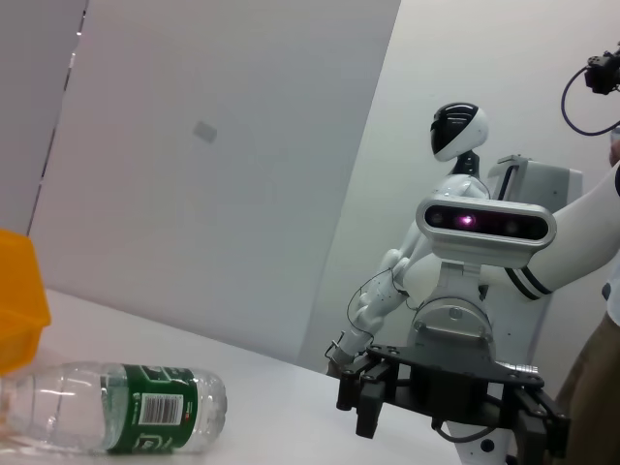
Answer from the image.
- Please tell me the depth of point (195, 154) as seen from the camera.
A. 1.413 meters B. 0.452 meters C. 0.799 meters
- C.
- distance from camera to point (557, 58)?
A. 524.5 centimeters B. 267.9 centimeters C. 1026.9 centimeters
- B.
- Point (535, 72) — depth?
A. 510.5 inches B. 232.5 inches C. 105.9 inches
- C.
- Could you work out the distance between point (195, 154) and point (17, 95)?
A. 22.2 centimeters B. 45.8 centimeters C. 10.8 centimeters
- A.
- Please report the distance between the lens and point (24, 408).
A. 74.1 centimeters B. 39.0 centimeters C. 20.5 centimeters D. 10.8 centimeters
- B.
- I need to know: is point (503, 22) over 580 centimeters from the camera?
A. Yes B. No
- B.
